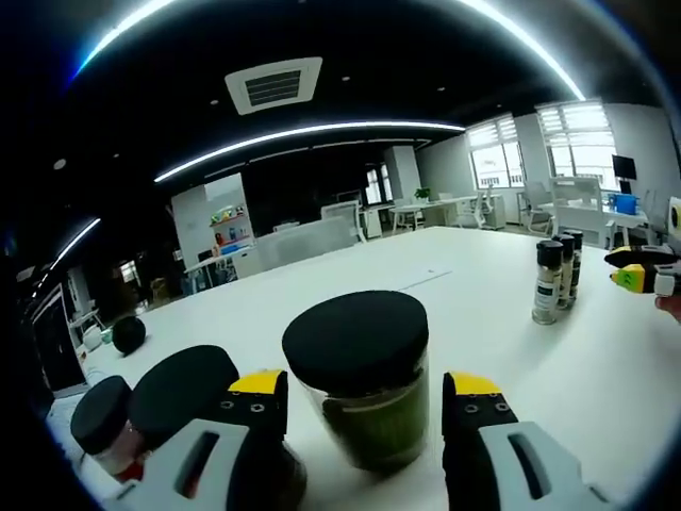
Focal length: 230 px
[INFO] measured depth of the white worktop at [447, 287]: 0.4 metres.
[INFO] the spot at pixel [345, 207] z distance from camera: 2.3 metres.
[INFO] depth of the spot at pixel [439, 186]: 5.8 metres.
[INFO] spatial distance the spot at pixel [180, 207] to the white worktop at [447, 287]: 5.6 metres.
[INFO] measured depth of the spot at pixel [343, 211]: 2.3 metres.
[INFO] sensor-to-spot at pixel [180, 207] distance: 3.8 metres.
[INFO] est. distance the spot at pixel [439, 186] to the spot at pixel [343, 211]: 4.6 metres.
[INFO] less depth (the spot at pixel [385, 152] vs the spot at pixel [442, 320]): The spot at pixel [442, 320].
